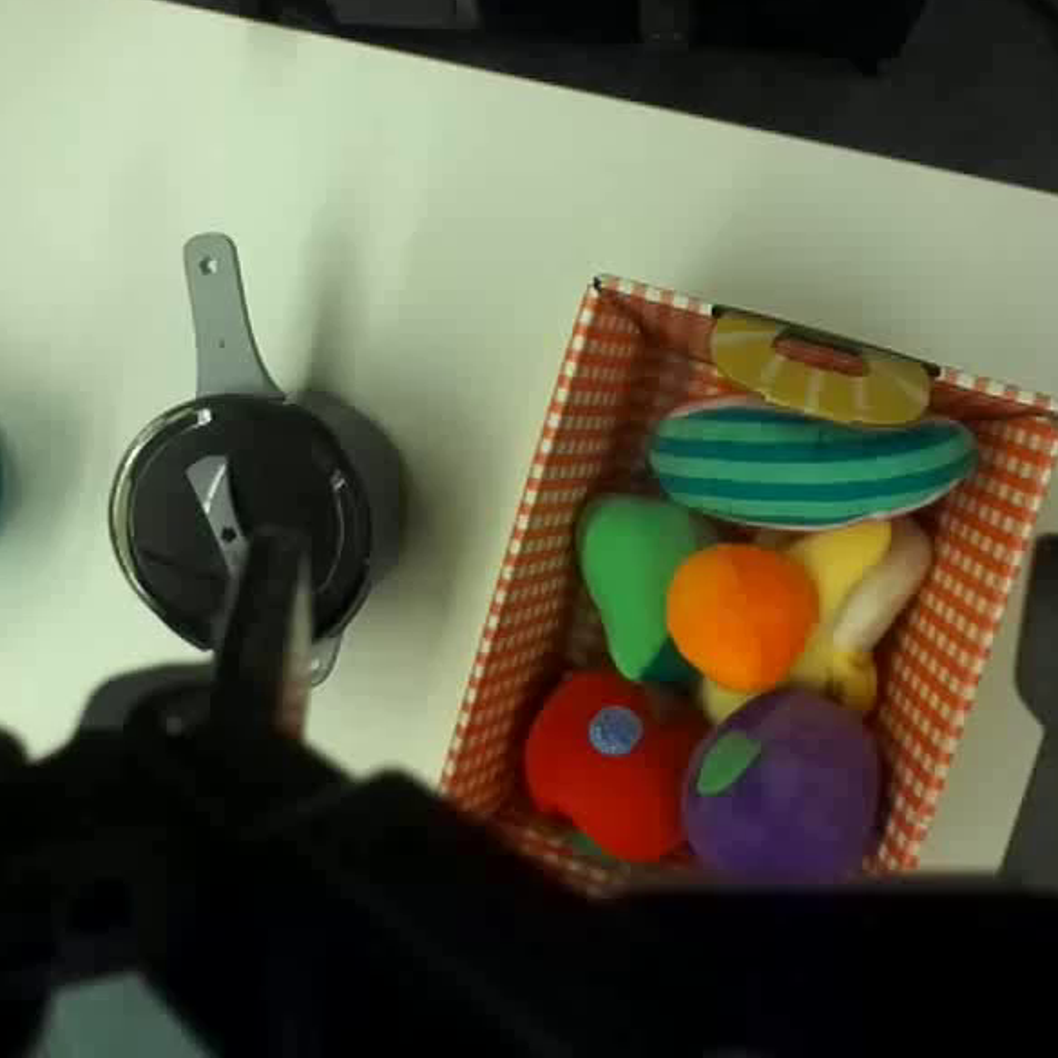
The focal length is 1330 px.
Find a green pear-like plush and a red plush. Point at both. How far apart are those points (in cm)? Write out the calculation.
Green pear-like plush: pixel (636, 578), depth ≈ 54.8 cm
Red plush: pixel (611, 769), depth ≈ 55.2 cm
Gap across the image ≈ 8.0 cm
Depth gap = 55.2 - 54.8 = 0.4 cm
Distance = sqrt(gap across the image^2 + depth gap^2) = sqrt(8.0^2 + 0.4^2) = 8.0 cm
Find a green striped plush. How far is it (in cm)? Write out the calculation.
Location: (812, 462)
Edges: (647, 451), (955, 485)
Size in the image = sqrt((955 - 647)^2 + (485 - 451)^2) = 310 px
Actual size ≈ 12.2 cm
Distance from the camera = focal length * actual size / size in the image = 1330 * 12.2 / 310 = 52.3 cm
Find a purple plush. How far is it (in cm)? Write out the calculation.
Location: (792, 799)
Edges: (683, 786), (884, 786)
Size in the image = 884 - 683 = 201 px
Actual size ≈ 7.7 cm
Distance from the camera = focal length * actual size / size in the image = 1330 * 7.7 / 201 = 51.0 cm
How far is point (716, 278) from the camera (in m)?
0.601
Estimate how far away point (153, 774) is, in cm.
10.8
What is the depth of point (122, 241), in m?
0.666
